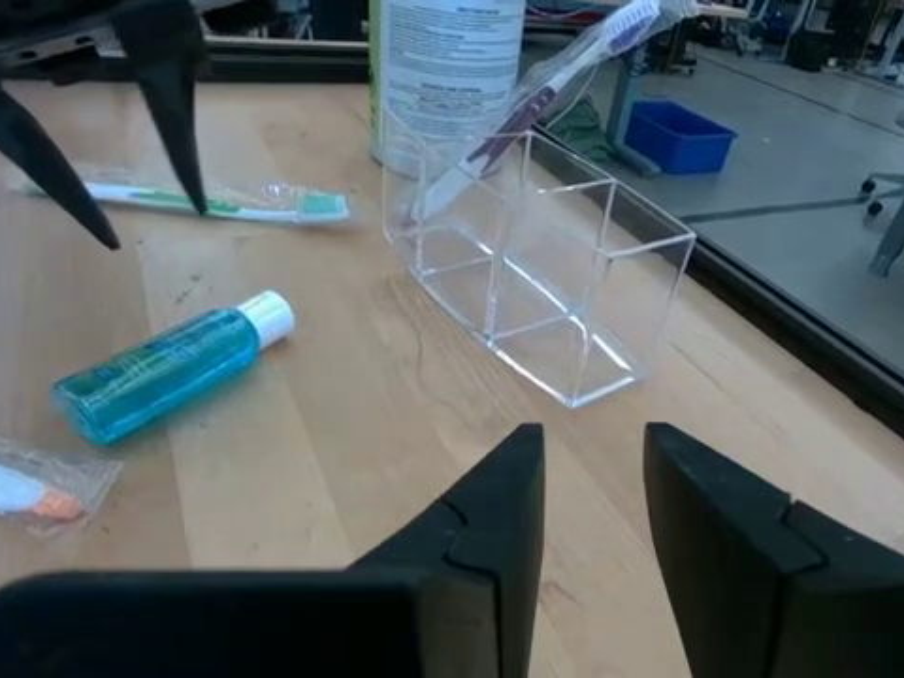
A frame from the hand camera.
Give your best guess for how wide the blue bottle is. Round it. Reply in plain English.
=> Approximately 3cm.
